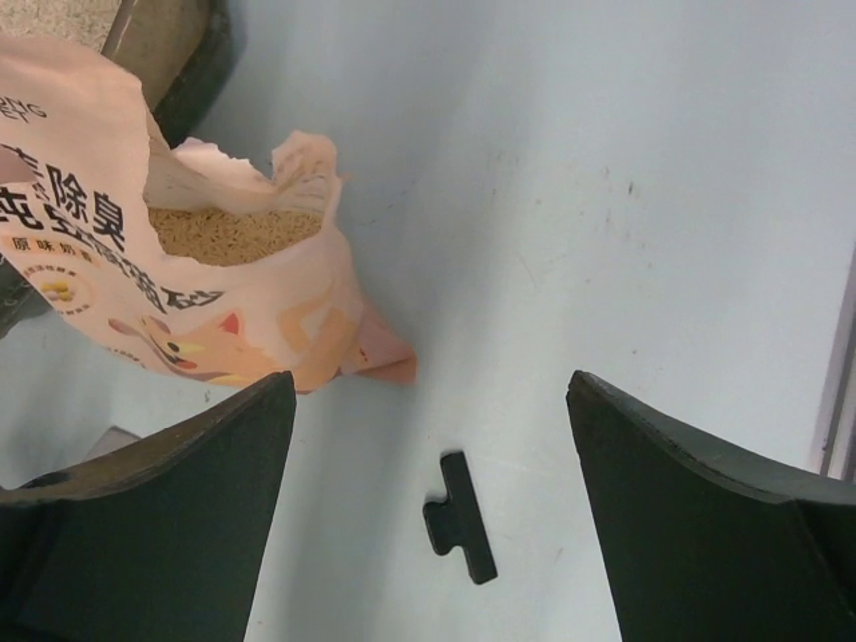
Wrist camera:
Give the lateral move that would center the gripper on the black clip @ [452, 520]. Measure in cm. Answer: 1.6 centimeters to the right, more or less.
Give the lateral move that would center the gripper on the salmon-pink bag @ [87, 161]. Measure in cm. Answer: 14.7 centimeters to the left, more or less.
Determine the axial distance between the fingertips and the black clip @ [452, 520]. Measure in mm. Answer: About 56 millimeters, forward only.
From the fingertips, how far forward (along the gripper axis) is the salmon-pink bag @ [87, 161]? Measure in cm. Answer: Still 11.3 centimeters.
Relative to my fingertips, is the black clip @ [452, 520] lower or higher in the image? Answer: In the image, the black clip @ [452, 520] appears lower than the fingertips.
